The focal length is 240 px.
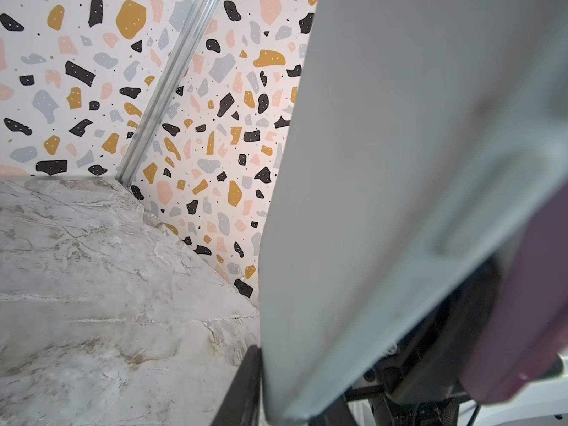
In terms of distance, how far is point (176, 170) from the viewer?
65.6 cm

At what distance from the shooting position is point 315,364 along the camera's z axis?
6.5 cm

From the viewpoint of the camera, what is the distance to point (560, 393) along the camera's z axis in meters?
0.188

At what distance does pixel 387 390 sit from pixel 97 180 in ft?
2.290

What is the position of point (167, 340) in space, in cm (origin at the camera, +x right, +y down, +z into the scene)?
(-18.5, 19.2, 37.1)

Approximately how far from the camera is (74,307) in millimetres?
324

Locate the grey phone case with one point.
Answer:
[388,185]

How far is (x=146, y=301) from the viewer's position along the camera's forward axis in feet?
1.318

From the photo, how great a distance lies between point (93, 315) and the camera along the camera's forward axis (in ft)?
1.088

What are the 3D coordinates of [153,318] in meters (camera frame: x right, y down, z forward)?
(-0.214, 0.164, 0.385)

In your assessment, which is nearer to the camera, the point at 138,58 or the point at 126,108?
the point at 138,58

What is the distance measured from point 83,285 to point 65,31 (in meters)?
0.385

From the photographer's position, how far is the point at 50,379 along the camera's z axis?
9.93 inches

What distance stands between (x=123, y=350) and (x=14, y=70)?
17.00 inches

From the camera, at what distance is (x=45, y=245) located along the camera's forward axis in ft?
1.206

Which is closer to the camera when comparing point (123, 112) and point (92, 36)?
point (92, 36)

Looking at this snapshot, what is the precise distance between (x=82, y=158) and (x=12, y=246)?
279 mm

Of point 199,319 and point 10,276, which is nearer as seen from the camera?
point 10,276
